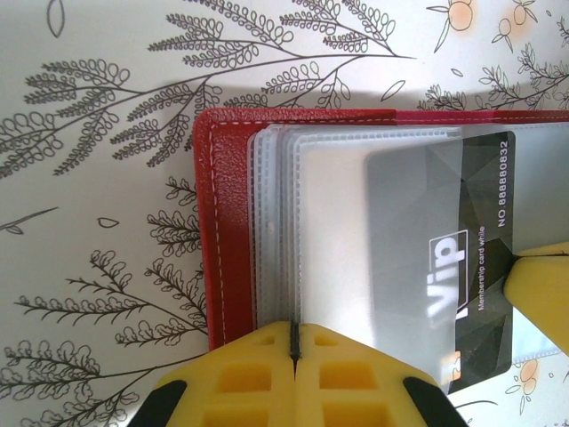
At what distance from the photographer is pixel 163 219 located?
0.277 ft

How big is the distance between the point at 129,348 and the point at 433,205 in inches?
3.53

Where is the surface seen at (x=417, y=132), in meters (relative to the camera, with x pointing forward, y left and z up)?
(0.092, -0.035, 0.022)

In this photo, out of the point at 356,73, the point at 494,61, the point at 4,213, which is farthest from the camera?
the point at 494,61

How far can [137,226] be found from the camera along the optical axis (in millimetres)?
82

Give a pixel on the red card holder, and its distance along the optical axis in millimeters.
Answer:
(218,223), 84 millimeters

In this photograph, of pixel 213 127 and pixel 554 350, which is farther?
pixel 554 350

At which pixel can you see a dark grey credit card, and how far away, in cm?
(444, 268), 10.5 cm

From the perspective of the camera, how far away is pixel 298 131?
8.1 cm

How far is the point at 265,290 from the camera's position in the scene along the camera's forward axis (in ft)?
0.292

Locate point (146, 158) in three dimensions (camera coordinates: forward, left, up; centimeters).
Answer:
(8.1, 3.3, 1.3)

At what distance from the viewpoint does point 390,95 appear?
107mm

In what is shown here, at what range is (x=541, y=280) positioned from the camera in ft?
0.346

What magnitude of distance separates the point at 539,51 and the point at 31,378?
0.632 feet

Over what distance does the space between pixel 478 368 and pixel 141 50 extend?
0.144m

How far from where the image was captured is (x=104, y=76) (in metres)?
0.075

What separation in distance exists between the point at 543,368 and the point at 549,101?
128 mm

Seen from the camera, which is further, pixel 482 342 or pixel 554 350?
pixel 554 350

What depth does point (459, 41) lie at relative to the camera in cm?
11.5
